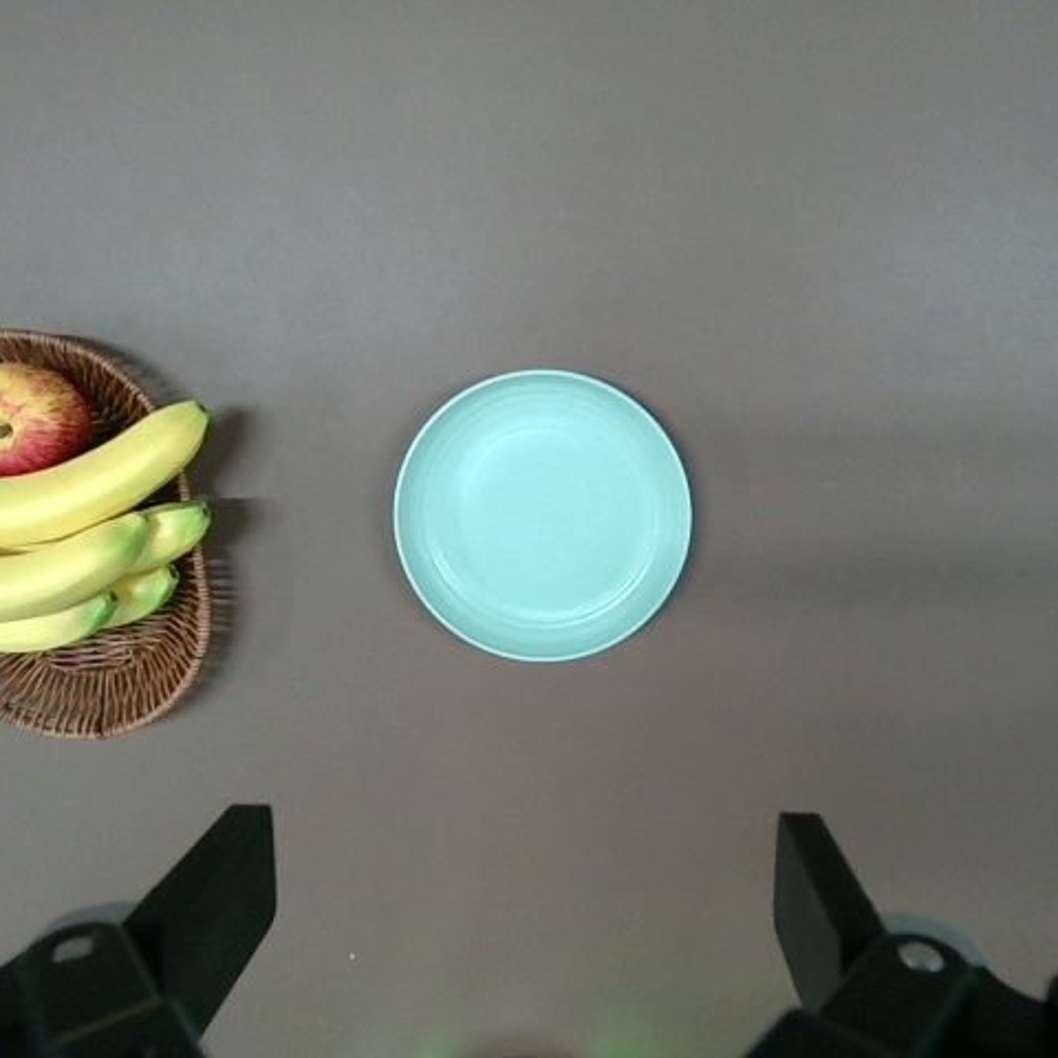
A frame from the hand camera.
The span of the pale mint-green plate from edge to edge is 20 centimetres.
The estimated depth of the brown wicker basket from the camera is 61 centimetres.
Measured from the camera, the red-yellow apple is 51 centimetres away.
